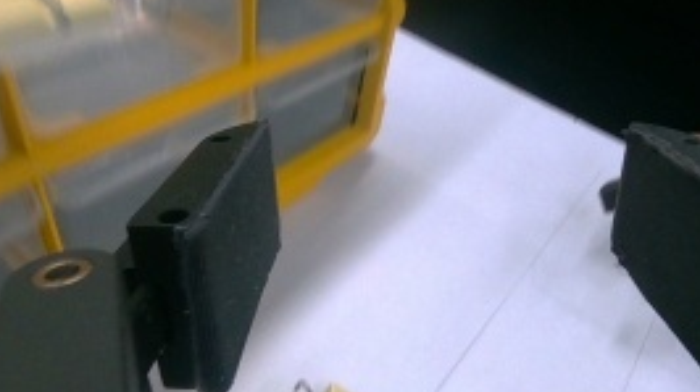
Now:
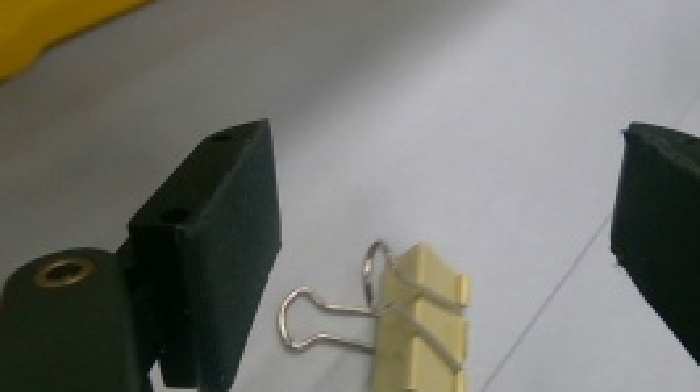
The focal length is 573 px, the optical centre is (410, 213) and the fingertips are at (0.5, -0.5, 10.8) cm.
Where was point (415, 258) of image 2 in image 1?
[329, 391]
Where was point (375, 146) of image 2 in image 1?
[309, 328]
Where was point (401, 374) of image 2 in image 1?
out of view
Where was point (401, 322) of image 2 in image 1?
out of view
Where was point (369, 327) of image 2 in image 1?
out of view
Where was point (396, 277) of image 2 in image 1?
out of view
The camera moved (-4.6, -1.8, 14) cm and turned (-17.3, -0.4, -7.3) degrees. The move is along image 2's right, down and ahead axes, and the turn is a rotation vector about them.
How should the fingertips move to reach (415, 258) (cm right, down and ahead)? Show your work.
In image 1: (329, 391)
Lens distortion: small
Without the rotation = (329, 391) rotated by (17.3, 0.4, 7.3) degrees = (326, 202)
Parallax in x = 326 - 415 = -89 px
Pixels from centre = 326 - 410 = -84 px
Depth = (focal length * move right - pixels from centre * move ahead) / parallax = (573 * (-4.6) - (-84) * 14) / (-89) = (-2635.8 - (-1176)) / (-89) = -1459.8 / (-89) = 16.4 cm
Right of the camera = (x - centre x) * depth / focal length = (415 - 410) * 16.4 / 573 = 0.1 cm
Down from the camera = (y - centre y) * depth / focal length = (258 - 213) * 16.4 / 573 = 1.3 cm
Offset = (right, down, depth) - fingertips = (0.1, 1.3, 16.4) - (0.5, -0.5, 10.8) = (-0.4, 1.8, 5.6) cm
Is that point where the fingertips would close? no
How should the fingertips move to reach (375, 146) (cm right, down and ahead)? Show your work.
In image 1: (309, 328)
Lens distortion: small
Without the rotation = (309, 328) rotated by (17.3, 0.4, 7.3) degrees = (312, 140)
Parallax in x = 312 - 375 = -63 px
Pixels from centre = 312 - 410 = -98 px
Depth = (focal length * move right - pixels from centre * move ahead) / parallax = (573 * (-4.6) - (-98) * 14) / (-63) = (-2635.8 - (-1372)) / (-63) = -1263.8 / (-63) = 20.1 cm
Right of the camera = (x - centre x) * depth / focal length = (375 - 410) * 20.1 / 573 = -1.2 cm
Down from the camera = (y - centre y) * depth / focal length = (146 - 213) * 20.1 / 573 = -2.4 cm
Offset = (right, down, depth) - fingertips = (-1.2, -2.4, 20.1) - (0.5, -0.5, 10.8) = (-1.7, -1.9, 9.3) cm
Is that point where the fingertips would close? no
